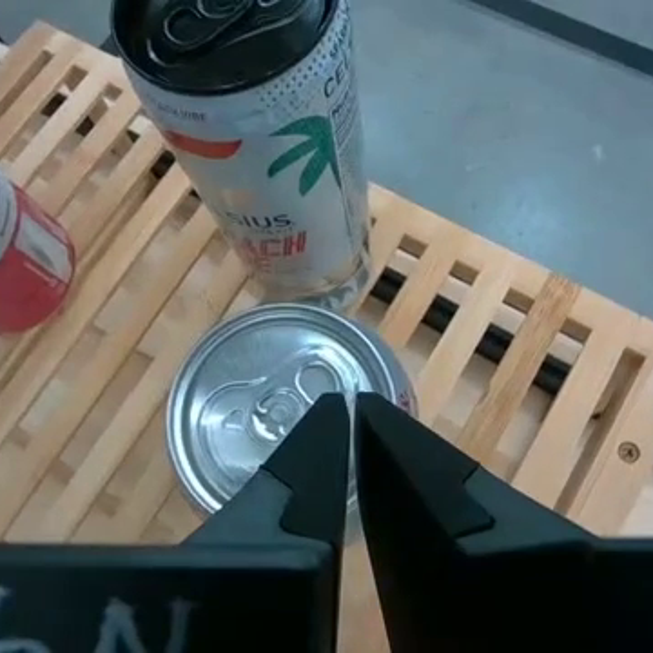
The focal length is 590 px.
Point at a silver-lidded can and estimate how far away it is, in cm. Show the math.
Location: (289, 352)
Endpoints: (170, 440), (378, 338)
Span in the image = sqrt((378 - 170)**2 + (440 - 338)**2) = 232 px
Real span ~ 5.4 cm
Distance from the camera = focal length * real span / span in the image = 590 * 5.4 / 232 = 13.7 cm
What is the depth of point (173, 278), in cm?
28.5
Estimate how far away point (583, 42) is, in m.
1.456
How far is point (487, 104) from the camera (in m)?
1.434
